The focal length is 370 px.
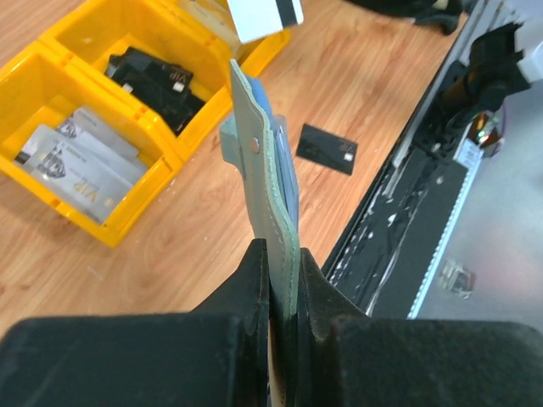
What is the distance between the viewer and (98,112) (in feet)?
1.329

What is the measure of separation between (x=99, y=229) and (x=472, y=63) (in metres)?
0.509

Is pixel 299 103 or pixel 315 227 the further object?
pixel 299 103

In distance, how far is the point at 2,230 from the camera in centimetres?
38.7

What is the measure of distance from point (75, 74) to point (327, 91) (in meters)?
0.325

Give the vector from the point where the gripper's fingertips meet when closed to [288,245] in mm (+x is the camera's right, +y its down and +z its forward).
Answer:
(-2, -9, -51)

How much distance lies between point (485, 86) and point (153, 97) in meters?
0.426

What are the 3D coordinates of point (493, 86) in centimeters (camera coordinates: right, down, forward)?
(28.8, -15.3, 46.0)

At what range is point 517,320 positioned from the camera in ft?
1.691

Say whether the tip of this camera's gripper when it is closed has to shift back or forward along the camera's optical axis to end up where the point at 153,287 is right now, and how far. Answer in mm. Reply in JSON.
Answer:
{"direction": "forward", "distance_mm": 259}

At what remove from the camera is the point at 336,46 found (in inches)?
22.17

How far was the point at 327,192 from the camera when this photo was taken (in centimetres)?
49.3

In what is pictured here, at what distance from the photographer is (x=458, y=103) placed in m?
0.528

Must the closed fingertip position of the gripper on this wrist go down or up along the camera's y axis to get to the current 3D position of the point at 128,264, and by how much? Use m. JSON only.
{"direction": "down", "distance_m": 0.048}

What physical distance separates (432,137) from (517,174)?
0.177m

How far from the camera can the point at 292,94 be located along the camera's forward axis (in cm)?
52.0

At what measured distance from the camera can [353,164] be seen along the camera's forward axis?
514 millimetres

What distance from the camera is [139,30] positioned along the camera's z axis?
456 mm

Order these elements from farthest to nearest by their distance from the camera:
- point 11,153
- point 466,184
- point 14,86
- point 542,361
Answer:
point 466,184 → point 11,153 → point 14,86 → point 542,361

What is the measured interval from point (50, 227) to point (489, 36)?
0.585 metres

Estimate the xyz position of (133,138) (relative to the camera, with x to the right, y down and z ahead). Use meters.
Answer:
(-0.152, -0.072, 0.413)

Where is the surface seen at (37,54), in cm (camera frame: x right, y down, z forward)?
(-22.9, -14.6, 36.8)

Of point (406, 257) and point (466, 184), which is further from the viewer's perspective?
point (466, 184)

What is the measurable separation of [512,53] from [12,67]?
55.4 centimetres

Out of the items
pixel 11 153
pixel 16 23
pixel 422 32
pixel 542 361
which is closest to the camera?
pixel 542 361

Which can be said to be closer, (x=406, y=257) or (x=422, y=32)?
(x=406, y=257)

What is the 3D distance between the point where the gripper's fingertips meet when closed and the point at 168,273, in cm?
30.0
